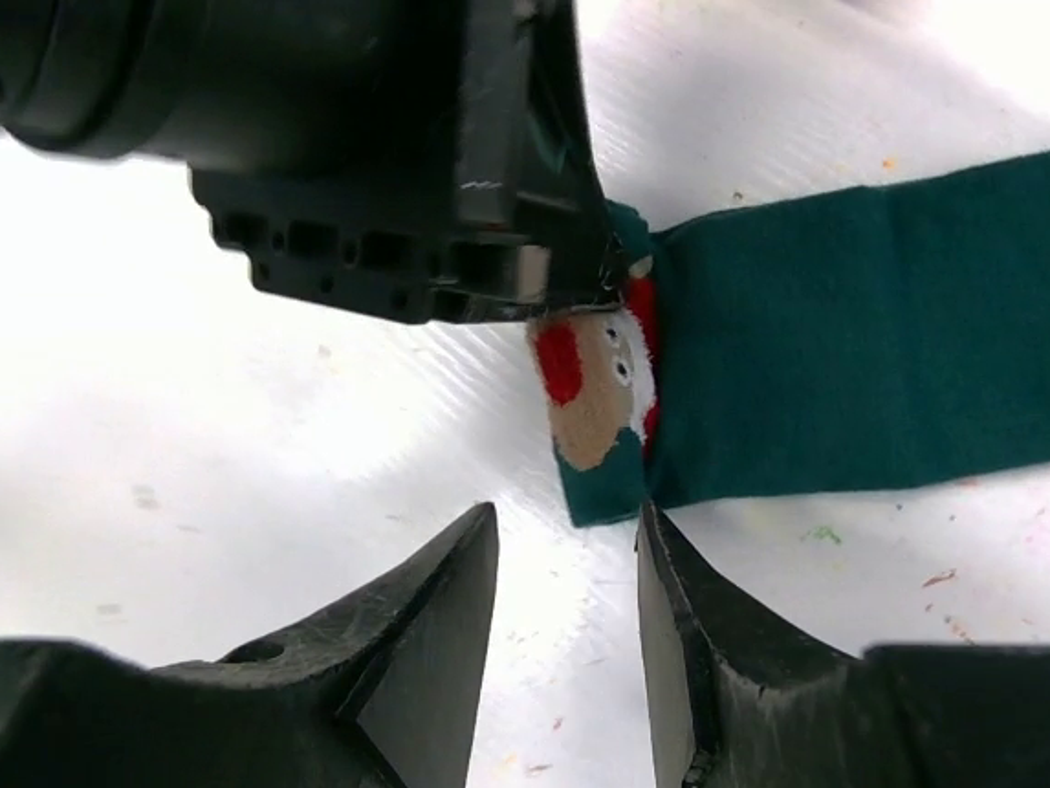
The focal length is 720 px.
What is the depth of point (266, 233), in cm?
14.2
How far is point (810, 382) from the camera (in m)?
0.202
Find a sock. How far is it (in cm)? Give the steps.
Pixel: (955, 325)
Opposite edges: (840, 194), (887, 489)
Size in pixels = √((887 - 840)² + (489 - 194)²) = 299 px
Physical size ≈ 8.5 cm
Distance = focal length × physical size / size in pixels = 720 × 8.5 / 299 = 20.5 cm
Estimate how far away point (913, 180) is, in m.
0.205
